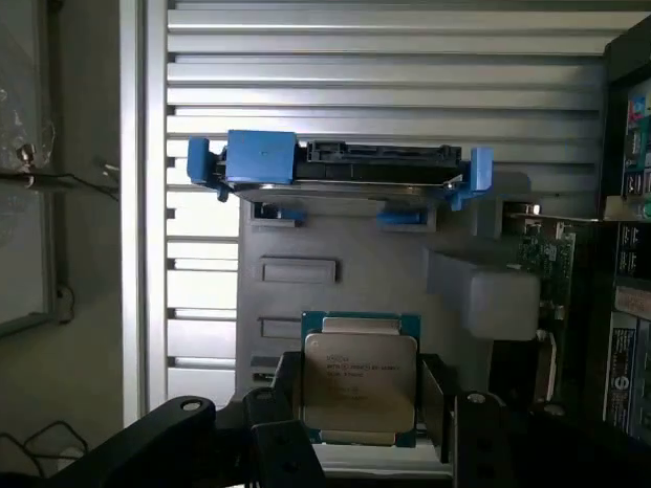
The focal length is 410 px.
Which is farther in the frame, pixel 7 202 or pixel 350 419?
pixel 7 202

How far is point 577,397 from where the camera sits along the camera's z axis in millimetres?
309

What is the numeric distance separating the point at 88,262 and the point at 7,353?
14.72 inches

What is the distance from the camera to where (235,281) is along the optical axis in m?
0.324

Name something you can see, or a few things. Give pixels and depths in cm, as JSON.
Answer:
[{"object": "small square silver-grey cpu", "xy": [361, 402], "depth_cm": 13.8}, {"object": "grey plastic fixture tray", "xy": [390, 253], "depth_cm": 31.0}]

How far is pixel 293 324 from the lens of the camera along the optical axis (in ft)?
1.000

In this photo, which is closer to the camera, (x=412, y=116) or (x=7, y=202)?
(x=412, y=116)

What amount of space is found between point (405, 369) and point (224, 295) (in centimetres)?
21.6

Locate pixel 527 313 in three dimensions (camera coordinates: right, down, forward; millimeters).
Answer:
(85, 29, 172)

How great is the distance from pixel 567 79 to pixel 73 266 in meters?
1.252

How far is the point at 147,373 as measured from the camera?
335mm

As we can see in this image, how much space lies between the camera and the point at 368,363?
138mm

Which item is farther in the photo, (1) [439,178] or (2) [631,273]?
(2) [631,273]

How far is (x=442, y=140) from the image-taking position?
0.313 metres

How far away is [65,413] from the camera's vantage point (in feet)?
3.902

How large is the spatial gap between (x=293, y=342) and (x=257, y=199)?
0.131 metres

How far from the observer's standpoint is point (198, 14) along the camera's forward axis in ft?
1.039

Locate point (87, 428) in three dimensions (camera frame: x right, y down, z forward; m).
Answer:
(-0.697, 0.542, 1.188)
